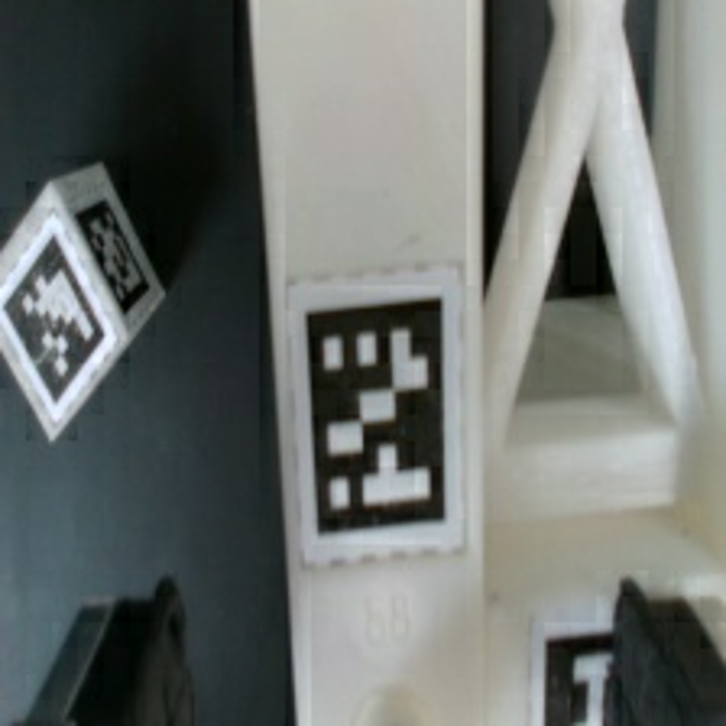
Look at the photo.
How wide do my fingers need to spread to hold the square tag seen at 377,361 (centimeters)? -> 2.5
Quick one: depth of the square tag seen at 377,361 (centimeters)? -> 7.5
